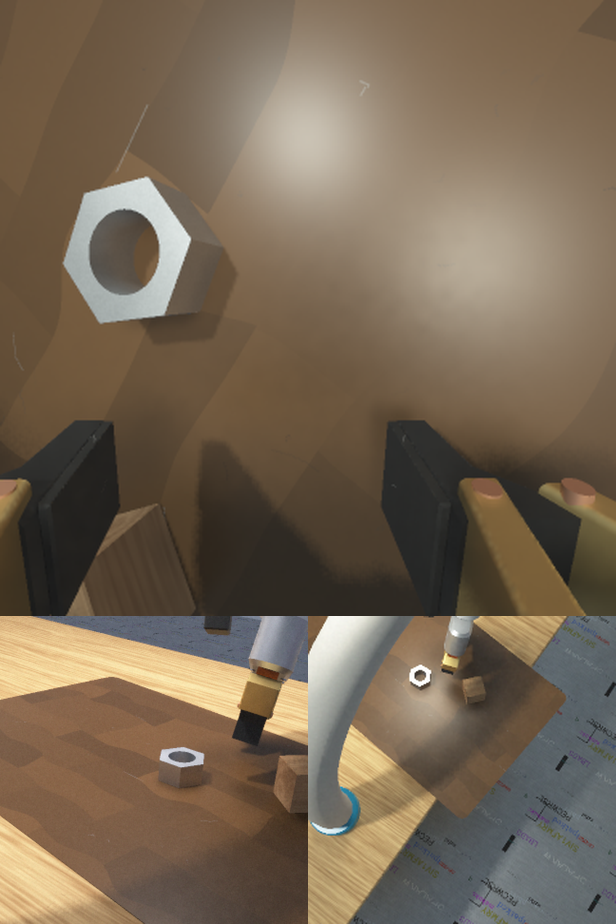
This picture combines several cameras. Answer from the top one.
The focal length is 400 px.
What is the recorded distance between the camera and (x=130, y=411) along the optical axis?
13.3cm

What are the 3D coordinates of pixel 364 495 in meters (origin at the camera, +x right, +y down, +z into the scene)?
(0.016, 0.053, 0.116)

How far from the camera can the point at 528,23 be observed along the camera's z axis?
10.2 cm

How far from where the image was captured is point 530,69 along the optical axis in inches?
4.04

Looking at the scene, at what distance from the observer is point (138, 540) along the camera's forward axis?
0.118m

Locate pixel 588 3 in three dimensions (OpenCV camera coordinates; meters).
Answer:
(0.065, -0.071, 0.100)

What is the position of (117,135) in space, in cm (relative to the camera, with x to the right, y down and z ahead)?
(-6.6, -5.9, 13.1)

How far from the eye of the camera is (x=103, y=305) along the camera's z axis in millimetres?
110

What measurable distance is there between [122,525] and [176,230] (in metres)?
0.095

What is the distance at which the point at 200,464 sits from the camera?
12.8 centimetres

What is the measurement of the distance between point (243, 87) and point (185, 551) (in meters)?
0.151

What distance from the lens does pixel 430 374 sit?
4.35 inches

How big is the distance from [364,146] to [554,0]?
53 millimetres

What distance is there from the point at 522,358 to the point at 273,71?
105 millimetres

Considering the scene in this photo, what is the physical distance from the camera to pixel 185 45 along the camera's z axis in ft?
0.406

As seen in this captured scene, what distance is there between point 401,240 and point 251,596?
0.391ft

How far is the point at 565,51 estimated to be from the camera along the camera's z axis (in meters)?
0.101
